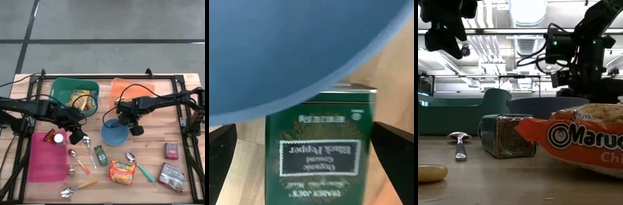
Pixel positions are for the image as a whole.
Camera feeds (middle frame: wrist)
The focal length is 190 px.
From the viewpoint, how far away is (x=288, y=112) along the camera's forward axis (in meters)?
0.097

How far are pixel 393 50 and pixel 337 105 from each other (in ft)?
0.205

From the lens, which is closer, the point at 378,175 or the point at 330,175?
the point at 330,175

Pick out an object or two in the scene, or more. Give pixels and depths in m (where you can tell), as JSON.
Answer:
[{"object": "pepper container", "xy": [320, 149], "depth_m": 0.103}, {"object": "blue bowl", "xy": [252, 52]}]

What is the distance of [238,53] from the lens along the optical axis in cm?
9.5

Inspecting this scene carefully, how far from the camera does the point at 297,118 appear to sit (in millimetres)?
98

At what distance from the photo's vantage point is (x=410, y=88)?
0.138 metres

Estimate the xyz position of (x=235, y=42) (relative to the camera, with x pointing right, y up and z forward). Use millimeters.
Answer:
(-42, 33, 98)

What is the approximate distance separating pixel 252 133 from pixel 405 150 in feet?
0.296

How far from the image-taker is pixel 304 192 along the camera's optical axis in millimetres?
106

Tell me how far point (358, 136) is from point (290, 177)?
0.045 metres

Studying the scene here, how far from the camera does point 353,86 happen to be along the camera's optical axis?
0.364 feet

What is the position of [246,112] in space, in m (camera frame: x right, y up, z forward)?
(-0.018, -0.003, 0.050)

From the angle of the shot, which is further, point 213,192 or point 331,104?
point 331,104

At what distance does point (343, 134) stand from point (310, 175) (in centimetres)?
3.0

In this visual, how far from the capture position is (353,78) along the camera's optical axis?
5.09 inches

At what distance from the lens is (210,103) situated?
58 millimetres

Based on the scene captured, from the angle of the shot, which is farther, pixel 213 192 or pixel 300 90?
pixel 213 192
